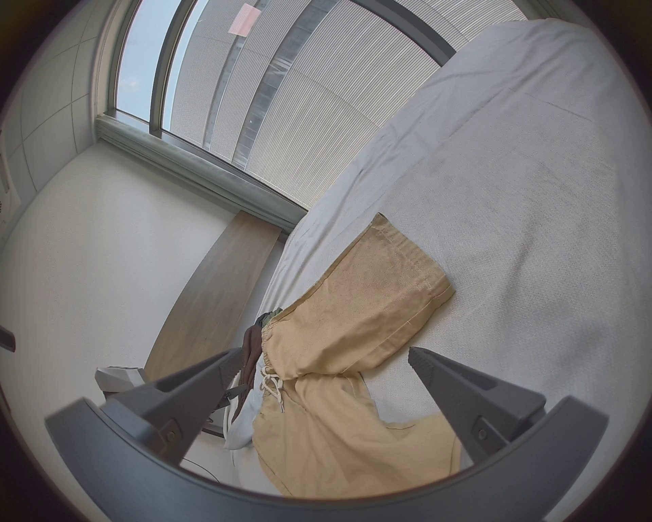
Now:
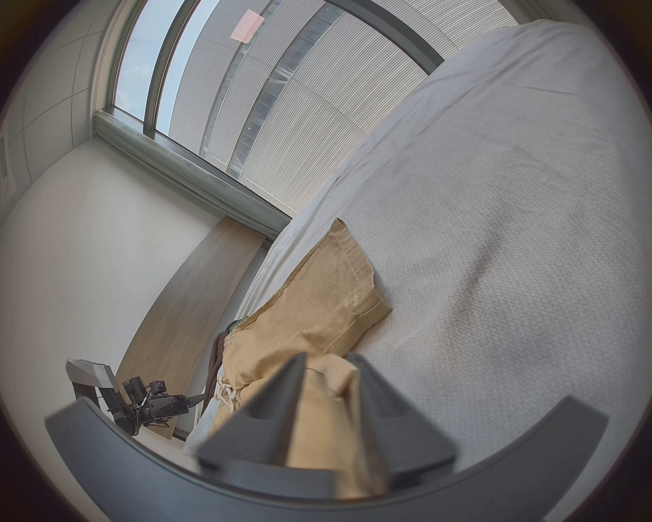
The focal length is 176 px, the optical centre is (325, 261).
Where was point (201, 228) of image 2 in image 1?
[217, 225]
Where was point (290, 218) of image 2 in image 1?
[306, 210]
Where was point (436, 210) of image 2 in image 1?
[481, 211]
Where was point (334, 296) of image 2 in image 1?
[394, 284]
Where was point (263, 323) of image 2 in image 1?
[304, 313]
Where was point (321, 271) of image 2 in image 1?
[371, 262]
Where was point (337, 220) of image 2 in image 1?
[379, 215]
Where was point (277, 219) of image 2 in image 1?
[291, 211]
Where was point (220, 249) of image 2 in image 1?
[238, 244]
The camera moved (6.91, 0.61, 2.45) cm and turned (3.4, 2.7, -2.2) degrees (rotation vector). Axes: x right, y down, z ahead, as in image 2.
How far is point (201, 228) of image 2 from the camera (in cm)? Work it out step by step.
Match in image 1: (217, 225)
Lens distortion: too large to triangulate
Estimated depth ≈ 118.8 cm
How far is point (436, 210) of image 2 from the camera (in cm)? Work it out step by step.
Match in image 1: (481, 211)
Lens distortion: too large to triangulate
Estimated depth ≈ 13.7 cm
